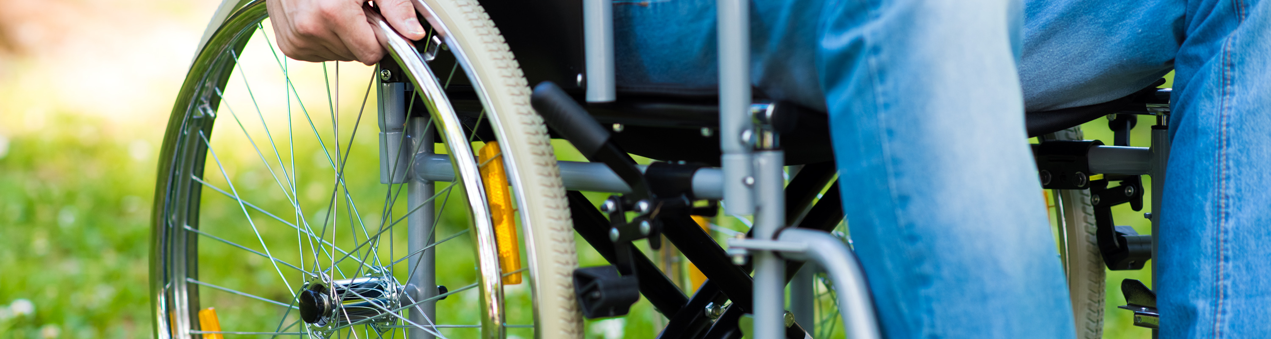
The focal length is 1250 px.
camera depth of the wheel hub near (x=350, y=301): 114.7 cm
the wheel spoke near (x=270, y=215) depth: 130.5 cm
the black metal tube near (x=605, y=249) z distance from camera: 117.4 cm
pixel (x=1199, y=263) depth from viewpoint: 90.6 cm
